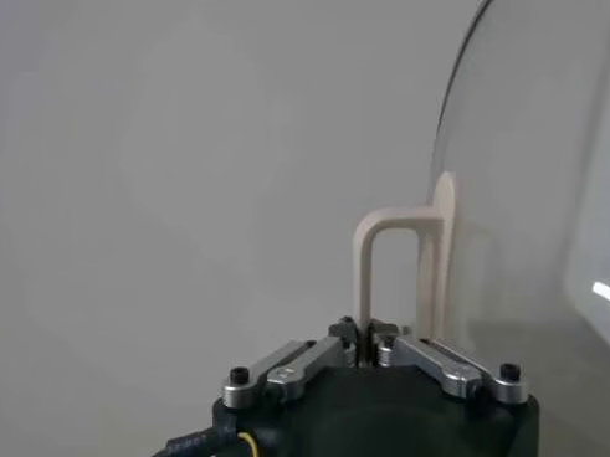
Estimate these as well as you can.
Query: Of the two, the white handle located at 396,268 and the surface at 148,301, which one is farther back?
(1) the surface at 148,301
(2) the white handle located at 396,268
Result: (1) the surface at 148,301
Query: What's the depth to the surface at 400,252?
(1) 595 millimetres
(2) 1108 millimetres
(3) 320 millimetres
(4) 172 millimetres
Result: (1) 595 millimetres
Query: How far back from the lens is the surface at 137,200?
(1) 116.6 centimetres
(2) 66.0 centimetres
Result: (2) 66.0 centimetres
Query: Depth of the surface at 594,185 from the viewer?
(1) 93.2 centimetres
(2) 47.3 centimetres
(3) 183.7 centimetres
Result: (2) 47.3 centimetres
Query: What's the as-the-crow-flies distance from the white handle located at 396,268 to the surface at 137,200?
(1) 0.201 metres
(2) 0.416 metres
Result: (2) 0.416 metres
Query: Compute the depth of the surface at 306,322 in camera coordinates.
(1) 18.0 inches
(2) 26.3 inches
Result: (2) 26.3 inches
